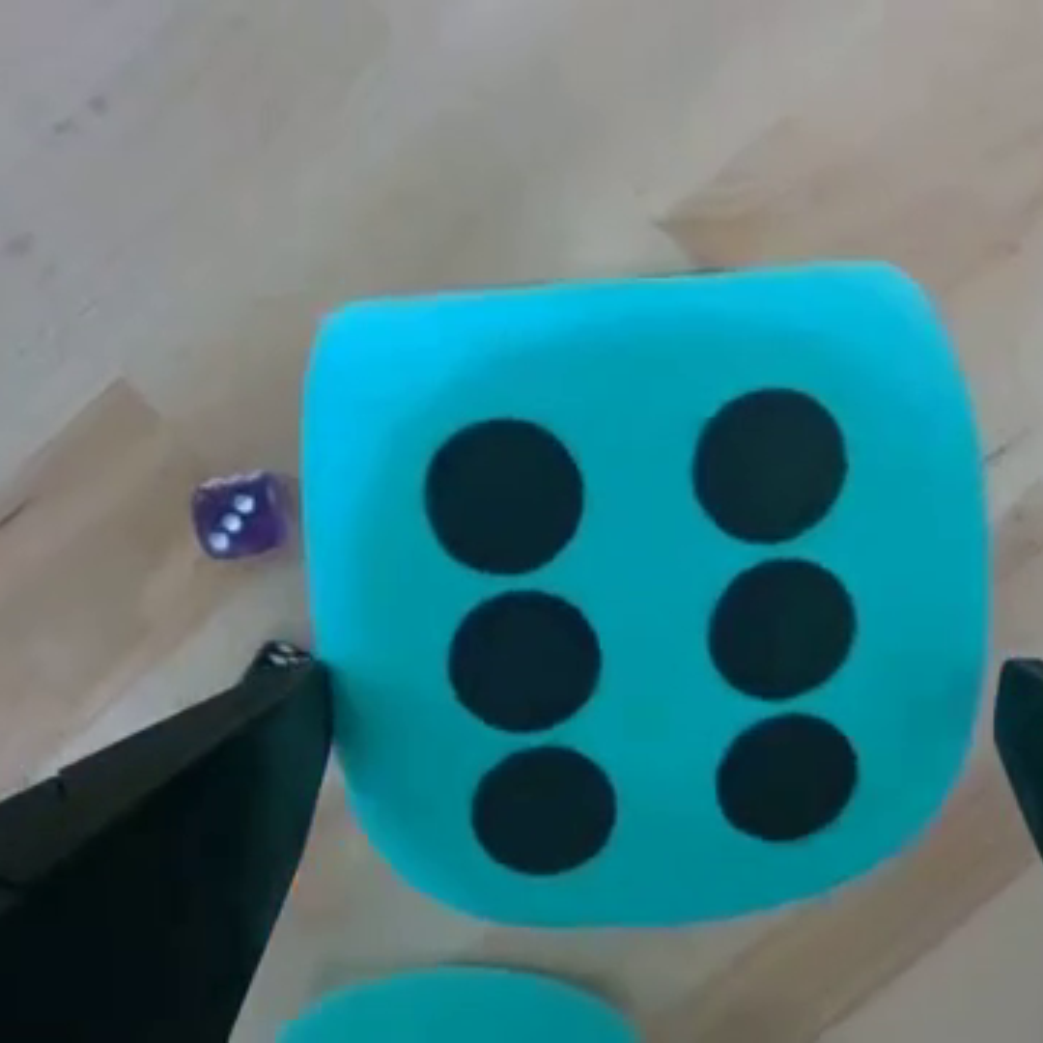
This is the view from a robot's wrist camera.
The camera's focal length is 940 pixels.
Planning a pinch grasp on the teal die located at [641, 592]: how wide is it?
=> Best guess: 7.9 cm.
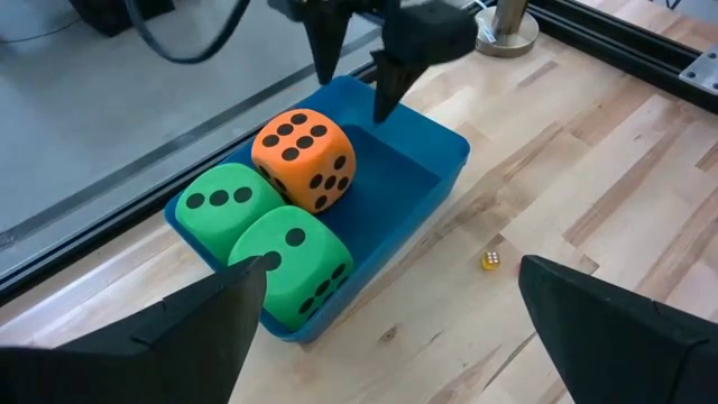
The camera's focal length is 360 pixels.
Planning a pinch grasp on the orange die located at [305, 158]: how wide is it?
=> Best guess: 10.5 cm.
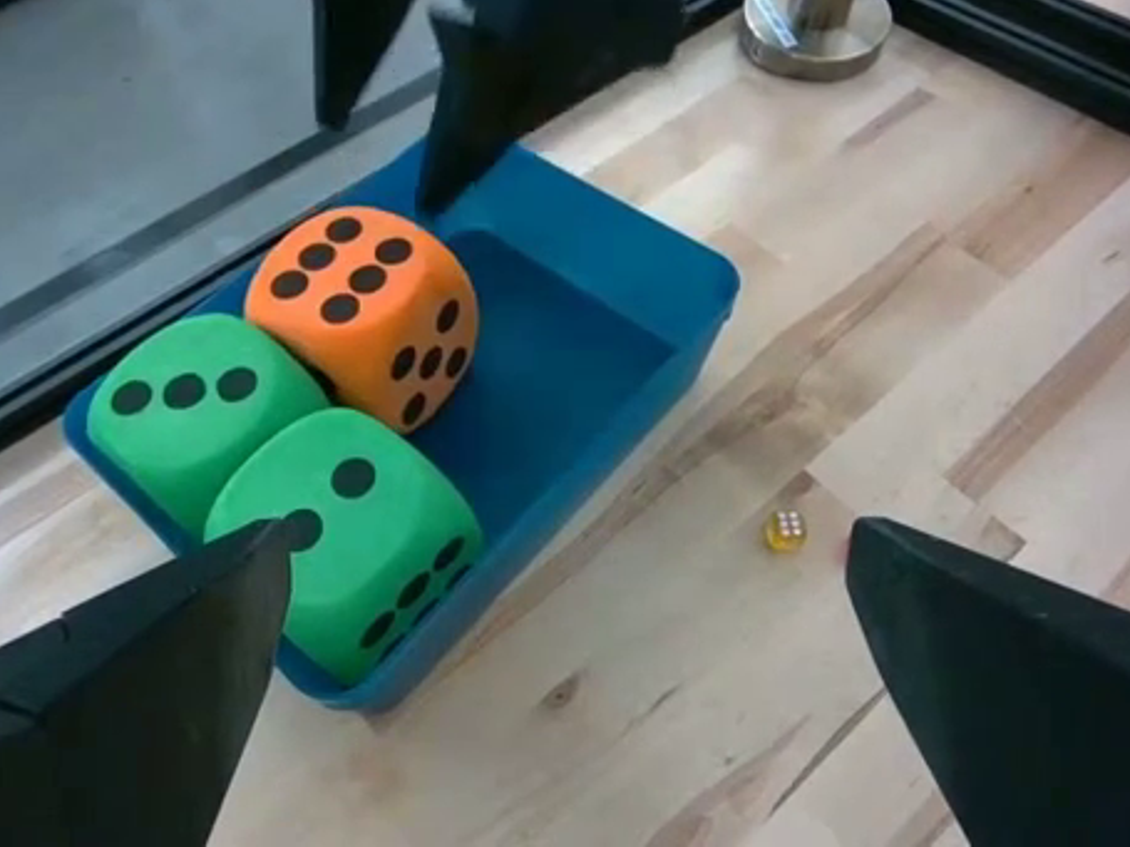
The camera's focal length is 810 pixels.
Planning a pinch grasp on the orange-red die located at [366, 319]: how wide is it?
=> Best guess: 10.4 cm.
